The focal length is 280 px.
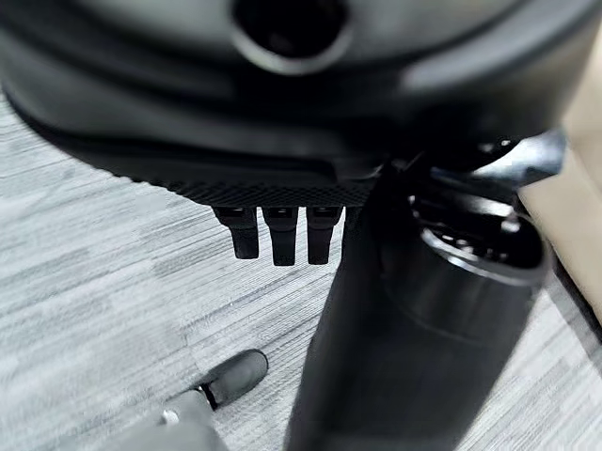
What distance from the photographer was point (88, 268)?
1.951 ft

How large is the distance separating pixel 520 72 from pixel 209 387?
1.921 feet

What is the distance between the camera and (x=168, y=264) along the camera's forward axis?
62.1 centimetres

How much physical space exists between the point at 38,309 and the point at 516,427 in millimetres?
1206

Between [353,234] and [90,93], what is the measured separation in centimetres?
5.9

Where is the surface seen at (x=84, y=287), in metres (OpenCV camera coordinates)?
(-0.464, 0.102, 0.574)

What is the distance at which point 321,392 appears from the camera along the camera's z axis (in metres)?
0.079

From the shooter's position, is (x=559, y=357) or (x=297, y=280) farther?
(x=559, y=357)

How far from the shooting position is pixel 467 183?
6.1 cm

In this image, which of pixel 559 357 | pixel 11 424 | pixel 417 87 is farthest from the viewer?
pixel 559 357

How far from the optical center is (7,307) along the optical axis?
0.537 meters

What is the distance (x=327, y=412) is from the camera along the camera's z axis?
77 mm

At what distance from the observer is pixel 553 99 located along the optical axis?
0.203ft

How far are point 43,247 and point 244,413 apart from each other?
53.1cm

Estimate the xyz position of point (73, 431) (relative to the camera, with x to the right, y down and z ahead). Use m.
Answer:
(-0.429, 0.348, 0.500)

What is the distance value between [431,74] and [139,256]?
2.309 feet

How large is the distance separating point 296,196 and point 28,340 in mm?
729

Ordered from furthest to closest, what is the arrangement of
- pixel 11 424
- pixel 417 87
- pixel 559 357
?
pixel 559 357, pixel 11 424, pixel 417 87

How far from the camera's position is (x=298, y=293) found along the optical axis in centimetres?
66.7

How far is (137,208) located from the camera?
63.8 centimetres

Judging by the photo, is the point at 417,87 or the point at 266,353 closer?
the point at 417,87

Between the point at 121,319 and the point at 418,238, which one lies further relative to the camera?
the point at 121,319

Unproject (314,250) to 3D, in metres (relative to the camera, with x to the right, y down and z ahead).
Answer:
(0.000, 0.008, 0.168)
